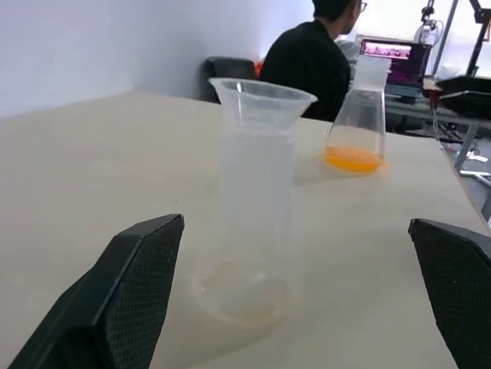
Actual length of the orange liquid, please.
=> About 8 centimetres
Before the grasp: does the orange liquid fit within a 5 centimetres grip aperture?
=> Yes
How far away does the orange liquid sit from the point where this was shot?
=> About 48 centimetres
